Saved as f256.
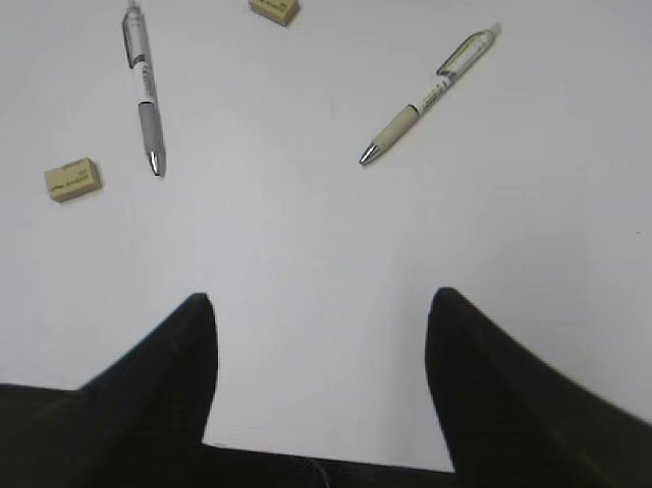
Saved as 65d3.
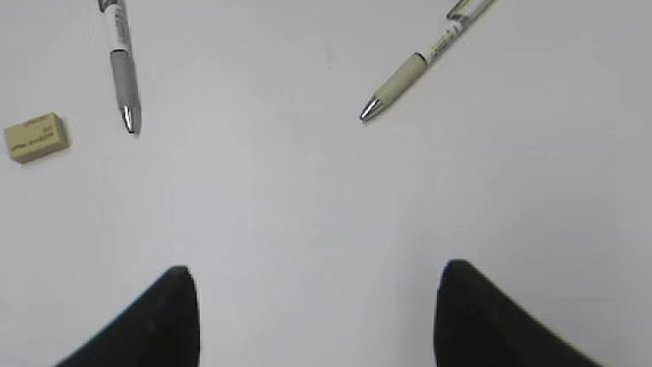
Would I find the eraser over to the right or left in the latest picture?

left

